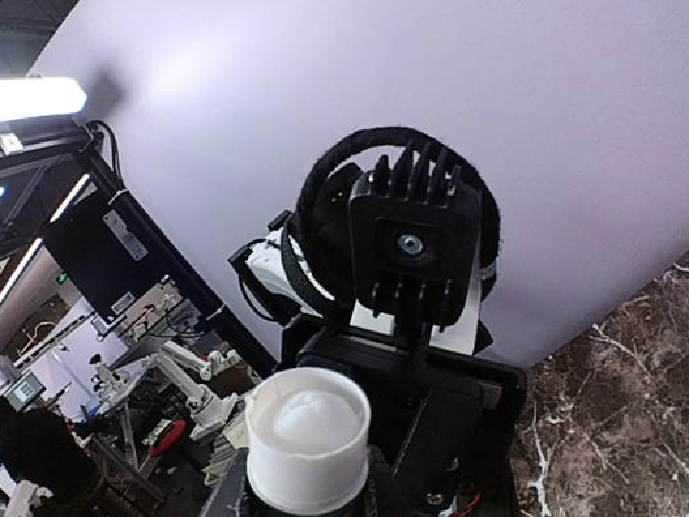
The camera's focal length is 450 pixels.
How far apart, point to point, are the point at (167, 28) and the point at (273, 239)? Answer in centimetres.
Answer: roughly 38.6 centimetres
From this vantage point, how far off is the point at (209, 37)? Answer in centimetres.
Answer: roughly 57.6 centimetres
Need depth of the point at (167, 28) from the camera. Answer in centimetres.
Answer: roughly 57.5 centimetres
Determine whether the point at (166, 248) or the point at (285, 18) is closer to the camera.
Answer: the point at (285, 18)
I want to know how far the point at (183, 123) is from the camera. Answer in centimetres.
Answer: roughly 62.5 centimetres
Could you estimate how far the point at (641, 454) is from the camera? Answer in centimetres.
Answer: roughly 38.5 centimetres
